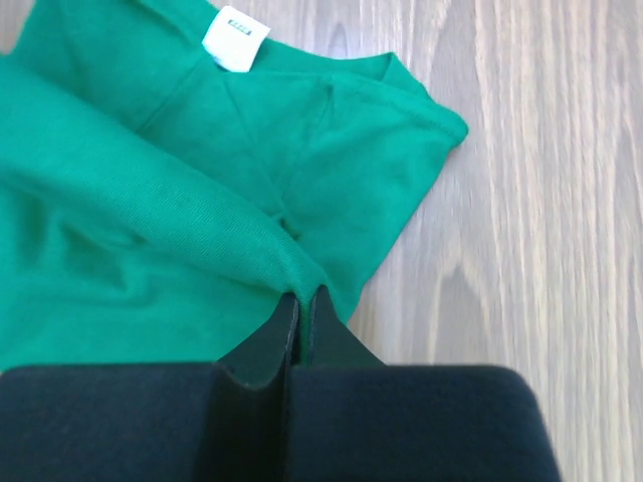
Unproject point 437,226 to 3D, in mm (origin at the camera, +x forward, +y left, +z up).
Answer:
(220, -63, 10)

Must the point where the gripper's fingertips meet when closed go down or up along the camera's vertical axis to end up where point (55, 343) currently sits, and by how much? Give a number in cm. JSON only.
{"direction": "down", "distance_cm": 2.8}

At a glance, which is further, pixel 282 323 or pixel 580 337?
pixel 580 337

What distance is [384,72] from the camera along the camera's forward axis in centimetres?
22.2

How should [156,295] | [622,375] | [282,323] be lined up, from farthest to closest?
[622,375], [156,295], [282,323]

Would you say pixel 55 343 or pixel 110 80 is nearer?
pixel 55 343

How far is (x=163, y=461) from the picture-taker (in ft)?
0.10

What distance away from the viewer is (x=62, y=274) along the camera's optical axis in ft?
0.61

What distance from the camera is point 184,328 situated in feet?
0.61

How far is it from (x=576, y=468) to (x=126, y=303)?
9.65 inches

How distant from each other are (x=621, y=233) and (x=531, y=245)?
0.05 m

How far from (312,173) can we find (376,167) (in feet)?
0.11

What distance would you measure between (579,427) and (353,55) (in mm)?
240

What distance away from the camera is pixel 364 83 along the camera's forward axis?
215 mm

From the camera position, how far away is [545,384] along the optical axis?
21.2cm

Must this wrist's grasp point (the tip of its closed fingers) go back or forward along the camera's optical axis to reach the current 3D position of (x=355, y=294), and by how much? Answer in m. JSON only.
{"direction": "forward", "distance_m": 0.053}

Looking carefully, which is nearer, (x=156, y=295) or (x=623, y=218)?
(x=156, y=295)

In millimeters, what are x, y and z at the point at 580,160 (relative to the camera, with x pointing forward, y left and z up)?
(222, -145, 47)

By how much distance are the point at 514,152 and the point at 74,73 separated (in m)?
0.25

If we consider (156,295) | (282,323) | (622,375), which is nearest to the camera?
(282,323)

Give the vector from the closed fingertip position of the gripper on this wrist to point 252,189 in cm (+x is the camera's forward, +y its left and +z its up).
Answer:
(6.0, 3.2, 4.8)

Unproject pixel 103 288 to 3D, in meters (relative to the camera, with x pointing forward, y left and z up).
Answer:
(0.185, 0.103, -0.021)

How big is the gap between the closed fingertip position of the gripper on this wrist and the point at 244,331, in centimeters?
5.3

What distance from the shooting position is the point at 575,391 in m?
0.21

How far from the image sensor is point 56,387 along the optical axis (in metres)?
0.03

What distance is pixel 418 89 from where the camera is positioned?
221 millimetres

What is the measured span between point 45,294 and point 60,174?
6.2 cm
